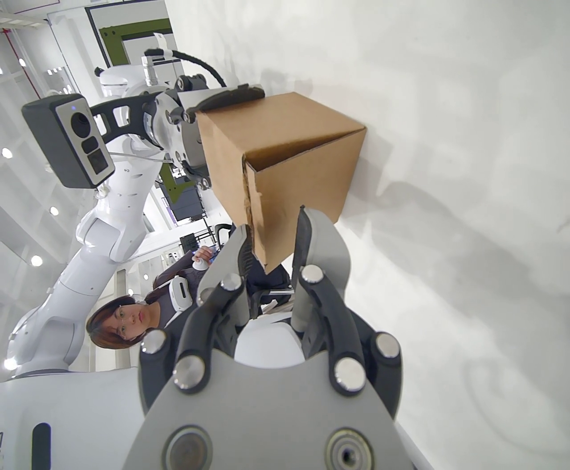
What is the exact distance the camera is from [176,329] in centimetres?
7.2

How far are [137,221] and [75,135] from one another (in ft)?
1.006

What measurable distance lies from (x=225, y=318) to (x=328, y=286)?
0.129 ft

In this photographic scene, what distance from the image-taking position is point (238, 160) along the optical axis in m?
0.106

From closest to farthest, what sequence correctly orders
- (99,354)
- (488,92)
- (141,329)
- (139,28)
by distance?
1. (488,92)
2. (139,28)
3. (141,329)
4. (99,354)

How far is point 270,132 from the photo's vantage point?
4.49 inches

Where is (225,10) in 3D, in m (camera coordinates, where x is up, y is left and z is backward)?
(0.225, 0.055, -0.210)

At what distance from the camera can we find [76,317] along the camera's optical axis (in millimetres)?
432

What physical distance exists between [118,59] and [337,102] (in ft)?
3.129

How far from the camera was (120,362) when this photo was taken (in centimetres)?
351.5

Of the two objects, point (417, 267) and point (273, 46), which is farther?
point (273, 46)

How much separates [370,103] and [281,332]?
0.472m

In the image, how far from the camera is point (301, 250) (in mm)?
104

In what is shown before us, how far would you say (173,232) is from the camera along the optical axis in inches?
237.23

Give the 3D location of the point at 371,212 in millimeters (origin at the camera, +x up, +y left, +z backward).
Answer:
(8, -66, -147)

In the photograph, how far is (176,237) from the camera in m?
5.969

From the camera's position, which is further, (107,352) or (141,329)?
(107,352)

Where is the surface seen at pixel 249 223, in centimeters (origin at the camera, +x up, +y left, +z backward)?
(0.0, 1.7, -13.2)

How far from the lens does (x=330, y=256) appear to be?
0.093 meters

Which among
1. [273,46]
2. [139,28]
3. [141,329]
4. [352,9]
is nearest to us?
[352,9]

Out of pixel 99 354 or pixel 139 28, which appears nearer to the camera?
pixel 139 28

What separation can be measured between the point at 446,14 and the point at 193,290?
1044 millimetres

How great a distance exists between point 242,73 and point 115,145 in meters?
0.196
